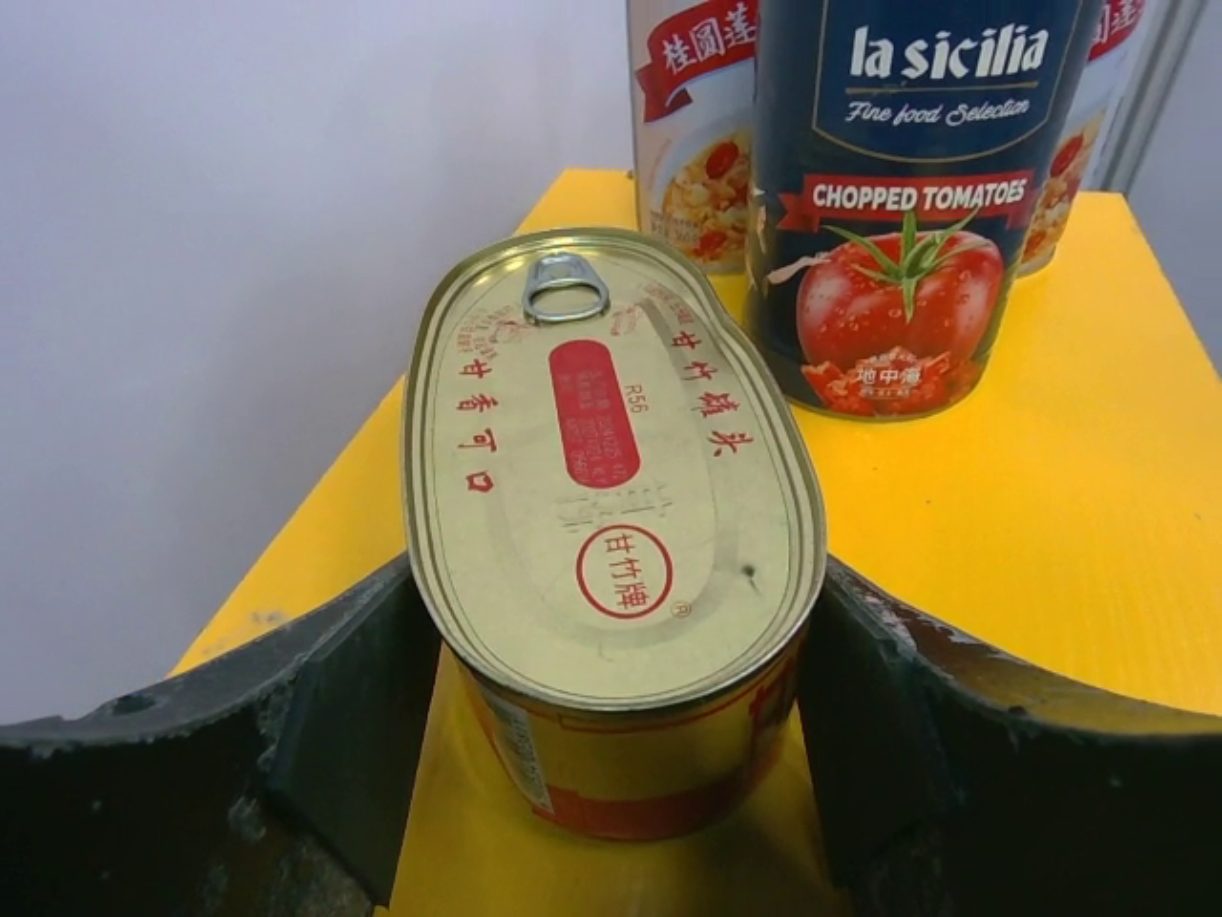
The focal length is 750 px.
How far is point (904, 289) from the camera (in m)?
0.177
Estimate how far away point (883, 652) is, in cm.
9.0
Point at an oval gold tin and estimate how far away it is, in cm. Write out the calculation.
Position in the image: (602, 478)
Edge pixels: (432, 612), (800, 439)
Span in pixels = √((800 - 432)² + (612 - 439)²) = 407 px
True span ≈ 7.0 cm
Depth = focal length · true span / span in pixels = 750 · 7.0 / 407 = 12.9 cm
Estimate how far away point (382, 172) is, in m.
0.323
